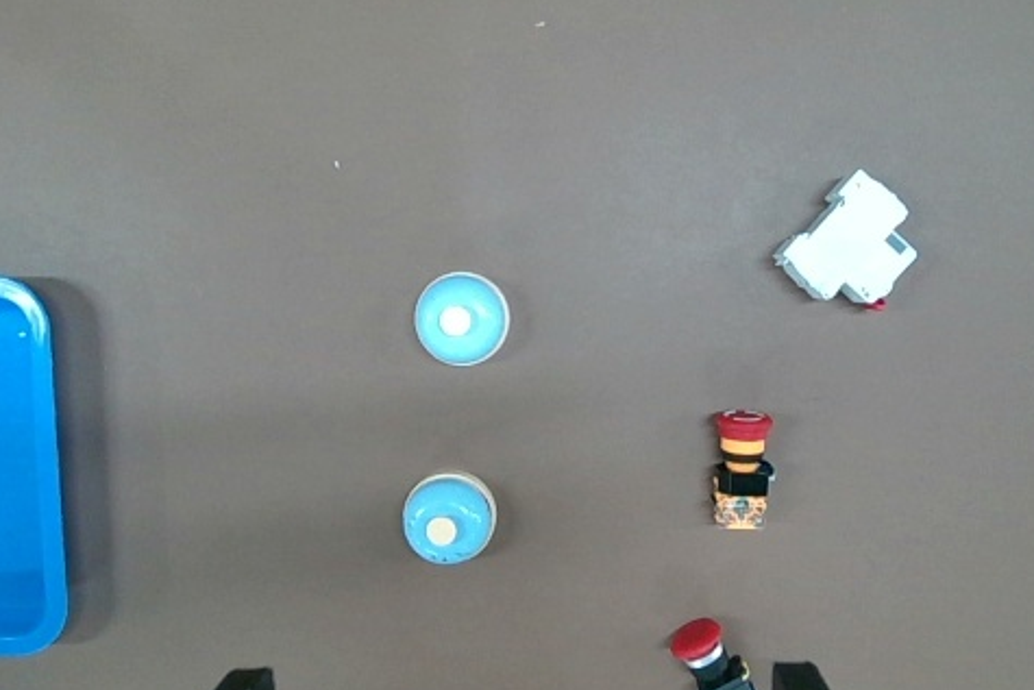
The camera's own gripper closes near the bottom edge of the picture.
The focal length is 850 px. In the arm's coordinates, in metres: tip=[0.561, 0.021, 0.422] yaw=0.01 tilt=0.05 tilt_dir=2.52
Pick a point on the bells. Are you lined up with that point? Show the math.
Bells: pixel (445, 521)
Where the gripper would land: (583, 405)
Error right in the picture ≈ -0.092 m
Error up in the picture ≈ -0.071 m
Picture right, in the arm's axes = (cos(yaw), sin(yaw)) = (cos(0.01), sin(0.01)) = (1.000, 0.010)
Picture up, in the arm's axes = (-sin(yaw), cos(yaw)) = (-0.010, 1.000)
Move = error right × picture right + error up × picture up = -0.092 × (1.000, 0.010) + (-0.071) × (-0.010, 1.000) = (-0.091, -0.072) m
New position = tip + move = (0.561, 0.021) + (-0.091, -0.072) = (0.470, -0.051) m
Distance to move = √((-0.091)² + (-0.072)²) = 0.116 m
Lined up (within 0.02 m)? 0.116 ≥ 0.02, so no
